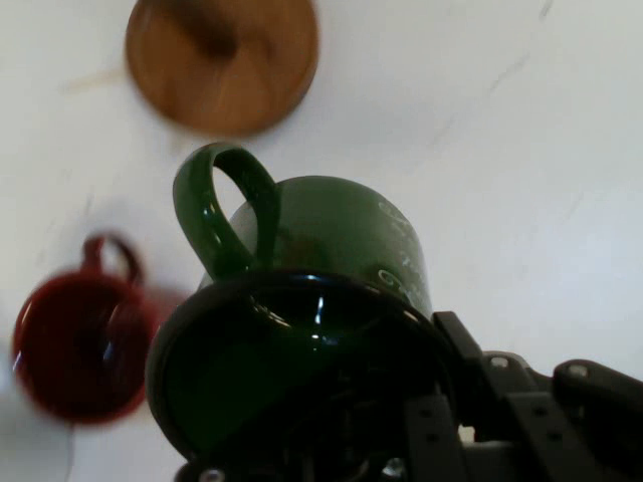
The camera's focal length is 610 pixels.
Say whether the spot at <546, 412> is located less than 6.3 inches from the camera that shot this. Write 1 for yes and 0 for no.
1

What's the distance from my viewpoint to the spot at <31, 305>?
15.3 inches

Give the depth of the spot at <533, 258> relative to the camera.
15.5 inches

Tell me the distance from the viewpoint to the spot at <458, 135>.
16.4 inches

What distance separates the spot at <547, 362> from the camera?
15.1 inches

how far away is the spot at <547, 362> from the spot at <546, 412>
11.6 inches

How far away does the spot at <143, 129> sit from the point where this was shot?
18.6 inches

